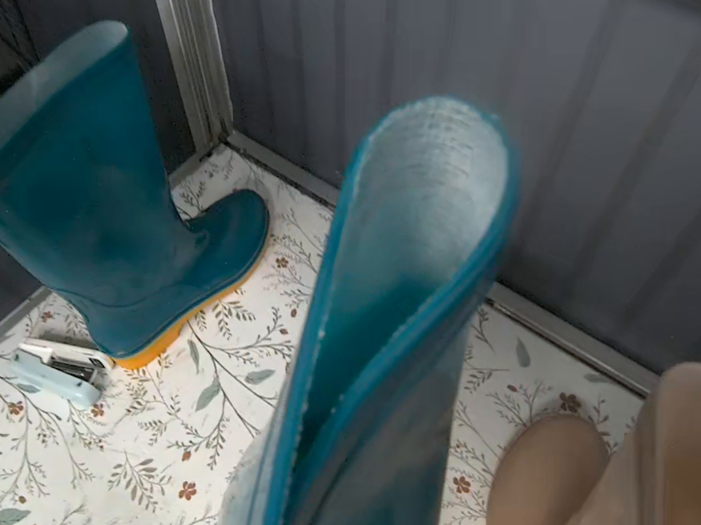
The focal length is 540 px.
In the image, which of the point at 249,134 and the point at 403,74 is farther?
the point at 249,134

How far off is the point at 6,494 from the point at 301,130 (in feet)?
1.628

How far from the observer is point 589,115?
17.83 inches

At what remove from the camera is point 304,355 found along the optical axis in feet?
0.288

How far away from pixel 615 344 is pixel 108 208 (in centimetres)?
48.5

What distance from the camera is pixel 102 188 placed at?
39.7 cm

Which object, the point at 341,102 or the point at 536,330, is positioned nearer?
the point at 536,330

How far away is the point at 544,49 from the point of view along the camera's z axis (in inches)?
17.50

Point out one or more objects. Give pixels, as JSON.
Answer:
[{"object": "teal boot", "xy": [388, 367]}]

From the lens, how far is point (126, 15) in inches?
23.47

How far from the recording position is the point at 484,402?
1.683 ft

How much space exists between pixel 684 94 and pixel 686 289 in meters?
0.156

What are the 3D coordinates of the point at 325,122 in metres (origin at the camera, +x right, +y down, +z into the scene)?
(-0.034, -0.146, 0.646)

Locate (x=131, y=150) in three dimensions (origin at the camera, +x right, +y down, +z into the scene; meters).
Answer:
(-0.171, -0.081, 0.411)

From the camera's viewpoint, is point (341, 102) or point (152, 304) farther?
point (341, 102)

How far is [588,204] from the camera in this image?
0.496m

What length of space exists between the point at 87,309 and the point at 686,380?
41.7cm

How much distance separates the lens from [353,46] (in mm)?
555
